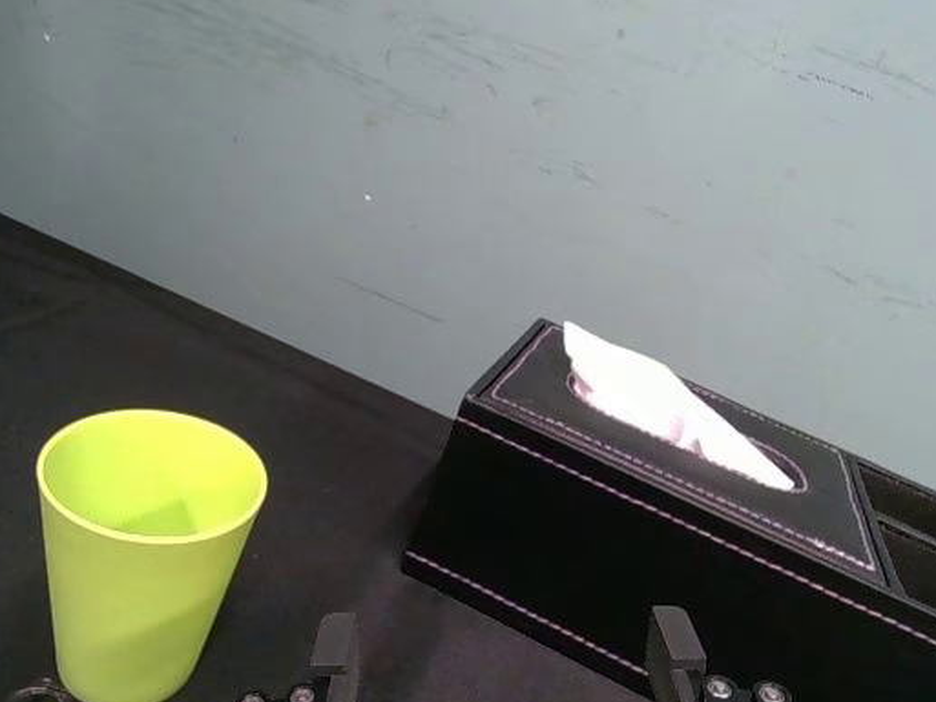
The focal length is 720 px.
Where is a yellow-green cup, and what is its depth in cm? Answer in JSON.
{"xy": [152, 495], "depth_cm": 24.1}
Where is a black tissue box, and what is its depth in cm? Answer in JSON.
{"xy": [858, 586], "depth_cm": 25.5}
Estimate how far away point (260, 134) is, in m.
0.709
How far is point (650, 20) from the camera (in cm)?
56.2
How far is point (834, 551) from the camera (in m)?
0.267
